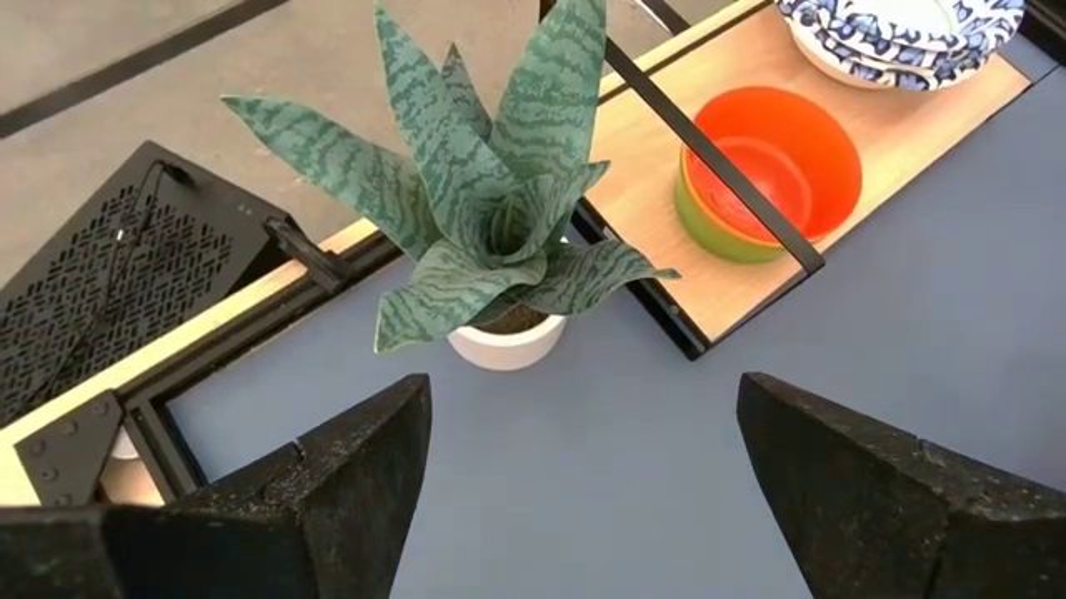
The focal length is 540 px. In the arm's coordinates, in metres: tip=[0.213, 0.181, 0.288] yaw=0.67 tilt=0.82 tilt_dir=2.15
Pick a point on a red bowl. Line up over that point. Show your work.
Red bowl: pixel (770, 158)
Where the gripper would land: (513, 525)
Offset right in the picture ≈ 0.181 m
Offset up in the picture ≈ 0.244 m
Picture right, in the arm's axes = (cos(yaw), sin(yaw)) = (cos(0.67), sin(0.67)) = (0.784, 0.621)
Picture up, in the arm's axes = (-sin(yaw), cos(yaw)) = (-0.621, 0.784)
Move = offset right * picture right + offset up * picture up = 0.181 * (0.784, 0.621) + 0.244 * (-0.621, 0.784) = (-0.010, 0.304) m
Target = tip + move = (0.213, 0.181) + (-0.010, 0.304) = (0.203, 0.485) m
Length of the move = sqrt((-0.010)^2 + 0.304^2) = 0.304 m
Lined up already (within 0.02 m)? 0.304 >= 0.02, so no
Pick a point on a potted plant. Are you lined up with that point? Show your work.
Potted plant: pixel (500, 250)
Where the gripper would land: (513, 525)
Offset right in the picture ≈ -0.017 m
Offset up in the picture ≈ 0.128 m
Picture right, in the arm's axes = (cos(yaw), sin(yaw)) = (cos(0.67), sin(0.67)) = (0.784, 0.621)
Picture up, in the arm's axes = (-sin(yaw), cos(yaw)) = (-0.621, 0.784)
Move = offset right * picture right + offset up * picture up = -0.017 * (0.784, 0.621) + 0.128 * (-0.621, 0.784) = (-0.093, 0.090) m
Target = tip + move = (0.213, 0.181) + (-0.093, 0.090) = (0.120, 0.271) m
Length of the move = sqrt((-0.093)^2 + 0.090^2) = 0.129 m
Lined up (within 0.02 m)? 0.129 >= 0.02, so no
